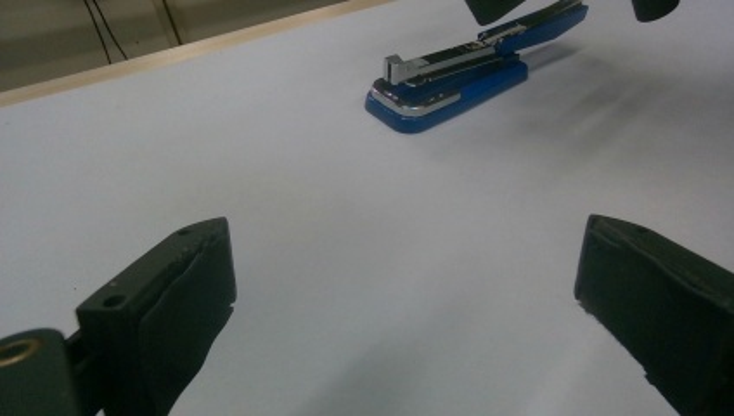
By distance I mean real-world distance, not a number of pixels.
How much distance lies between the spot at (87, 165) and the spot at (179, 311), point to point? No need to be exact.
23 cm

distance from the spot at (402, 167) to the spot at (310, 323)? No need to be exact.
11 cm

Which is closer to where the photo was taken from, the spot at (179, 311) or the spot at (402, 167)?
the spot at (179, 311)

what is distance of the spot at (506, 110) to the camera
No need to be exact.
27 cm

Which one is farther, camera-wise: the spot at (87, 165) or the spot at (315, 241)?
the spot at (87, 165)

How far off is the spot at (566, 99) from whoever took this picture? No need to be exact.
28 cm

